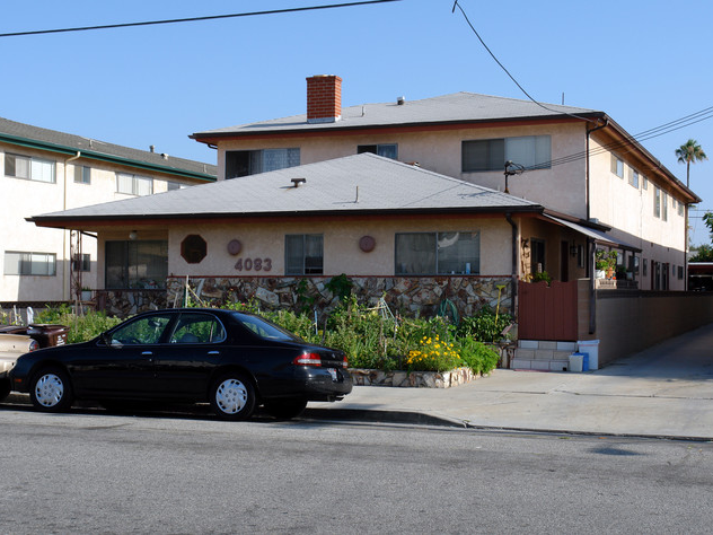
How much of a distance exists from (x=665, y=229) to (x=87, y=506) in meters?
36.0

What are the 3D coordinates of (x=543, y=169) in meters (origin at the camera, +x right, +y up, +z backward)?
(5.46, 2.86, -25.24)

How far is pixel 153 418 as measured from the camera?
12262 mm

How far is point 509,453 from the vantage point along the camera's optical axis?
9.42 meters

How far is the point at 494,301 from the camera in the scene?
65.6 feet

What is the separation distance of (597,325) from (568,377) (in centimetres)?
245

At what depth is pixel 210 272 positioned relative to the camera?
22589 millimetres

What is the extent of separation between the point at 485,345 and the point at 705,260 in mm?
52309

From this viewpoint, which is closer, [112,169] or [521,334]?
[521,334]

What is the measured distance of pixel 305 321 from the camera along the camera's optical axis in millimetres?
18077

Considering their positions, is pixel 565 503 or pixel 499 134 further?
pixel 499 134

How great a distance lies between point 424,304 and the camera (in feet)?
67.7

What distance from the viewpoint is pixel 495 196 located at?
20176 millimetres

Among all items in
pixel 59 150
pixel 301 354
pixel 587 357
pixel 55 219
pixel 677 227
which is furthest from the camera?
pixel 677 227

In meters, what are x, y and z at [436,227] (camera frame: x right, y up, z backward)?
(1.91, 0.96, -20.71)

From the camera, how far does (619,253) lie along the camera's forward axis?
29.0 m

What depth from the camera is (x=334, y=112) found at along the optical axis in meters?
28.2

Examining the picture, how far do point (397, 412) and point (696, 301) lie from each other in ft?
96.9

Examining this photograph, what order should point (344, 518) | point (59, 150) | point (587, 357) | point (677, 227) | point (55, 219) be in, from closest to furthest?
point (344, 518), point (587, 357), point (55, 219), point (59, 150), point (677, 227)

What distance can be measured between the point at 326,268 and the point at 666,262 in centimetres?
2298

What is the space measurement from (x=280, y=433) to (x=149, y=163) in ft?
101

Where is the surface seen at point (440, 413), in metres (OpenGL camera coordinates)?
(1.21, -2.10, -12.38)

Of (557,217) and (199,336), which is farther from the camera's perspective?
(557,217)
